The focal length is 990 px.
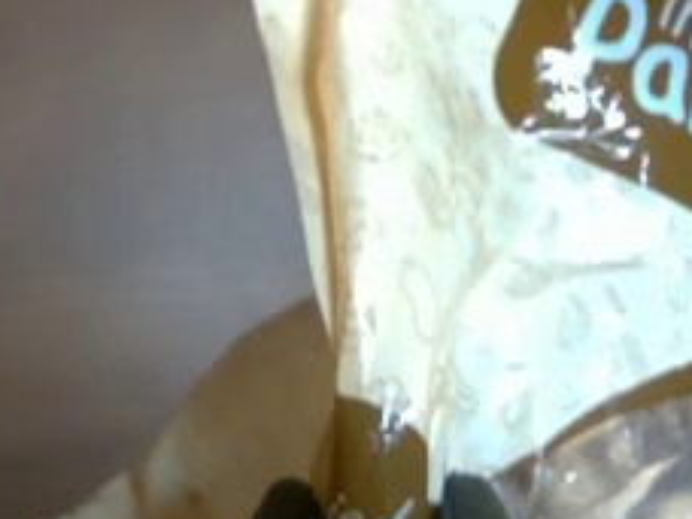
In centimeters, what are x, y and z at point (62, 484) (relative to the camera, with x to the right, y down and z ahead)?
(-12.4, 9.7, 44.1)

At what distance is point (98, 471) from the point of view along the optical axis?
1.465 feet

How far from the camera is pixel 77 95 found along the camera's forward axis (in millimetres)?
464

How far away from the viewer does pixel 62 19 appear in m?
0.467

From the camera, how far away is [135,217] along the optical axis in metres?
0.465

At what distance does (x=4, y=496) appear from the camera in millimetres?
434

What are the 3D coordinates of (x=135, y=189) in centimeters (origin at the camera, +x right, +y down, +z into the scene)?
(-9.9, -3.4, 46.7)

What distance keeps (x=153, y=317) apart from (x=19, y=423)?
0.073m

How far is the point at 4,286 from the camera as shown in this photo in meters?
0.444

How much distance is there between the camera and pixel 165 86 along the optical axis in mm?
477

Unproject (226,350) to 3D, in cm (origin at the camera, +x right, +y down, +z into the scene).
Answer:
(-5.6, 4.2, 46.9)

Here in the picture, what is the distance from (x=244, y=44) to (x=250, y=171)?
6.6cm

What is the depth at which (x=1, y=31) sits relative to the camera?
1.503 ft

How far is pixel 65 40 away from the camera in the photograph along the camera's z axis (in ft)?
1.528
